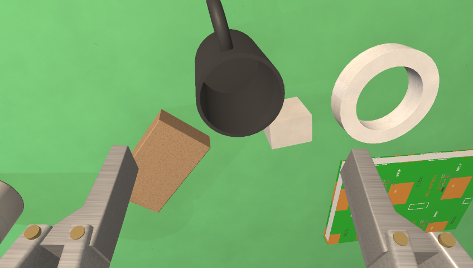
The block at [290, 125], left or right of the fingertips, and how much, in cm?
=> right 5.1 cm
Would lining up on the roll of tape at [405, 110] mean heading right? (yes/no)
=> yes
Does the end effector have to travel left to line up with the box at [165, 159]? (yes/no)
=> yes
Estimate how much forward motion is left before the fingertips draw level with the book. [cm]
=> 13.1 cm
Distance the end effector must still advance to draw even with point [320, 4], in cm?
=> 20.0 cm
Estimate the left/right move needed to align the gripper with the book. [cm]
=> right 24.8 cm
